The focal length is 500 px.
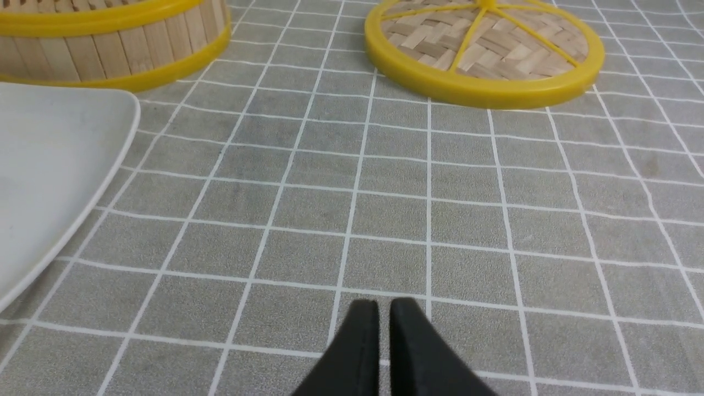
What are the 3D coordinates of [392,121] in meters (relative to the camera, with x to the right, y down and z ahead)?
(0.023, -0.066, 0.384)

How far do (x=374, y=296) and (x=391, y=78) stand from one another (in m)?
0.230

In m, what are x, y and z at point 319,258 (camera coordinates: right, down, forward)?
(-0.024, 0.029, 0.280)

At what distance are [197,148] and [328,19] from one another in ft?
0.792

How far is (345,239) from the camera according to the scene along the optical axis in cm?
29.1

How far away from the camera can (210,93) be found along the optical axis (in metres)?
0.404

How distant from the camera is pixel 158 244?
284 mm

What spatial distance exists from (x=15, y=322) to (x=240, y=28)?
13.49 inches

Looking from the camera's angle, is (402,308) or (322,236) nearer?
(402,308)

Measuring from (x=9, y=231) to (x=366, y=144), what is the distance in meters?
0.224

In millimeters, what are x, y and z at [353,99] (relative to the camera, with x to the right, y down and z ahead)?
(-7, -87, 405)

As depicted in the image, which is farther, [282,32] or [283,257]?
[282,32]

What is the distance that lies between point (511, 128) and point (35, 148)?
33.7cm

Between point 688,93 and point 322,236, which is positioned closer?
point 322,236

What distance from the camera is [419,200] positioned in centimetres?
31.9

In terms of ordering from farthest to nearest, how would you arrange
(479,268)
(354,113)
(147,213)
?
1. (354,113)
2. (147,213)
3. (479,268)

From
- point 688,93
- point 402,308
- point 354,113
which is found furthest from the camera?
point 688,93

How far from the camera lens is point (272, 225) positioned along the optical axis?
0.298 m

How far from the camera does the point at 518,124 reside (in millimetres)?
388

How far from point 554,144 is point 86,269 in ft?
1.039

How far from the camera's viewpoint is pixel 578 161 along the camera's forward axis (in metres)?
0.355

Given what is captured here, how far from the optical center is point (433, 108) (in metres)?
0.401

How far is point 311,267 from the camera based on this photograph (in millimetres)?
276
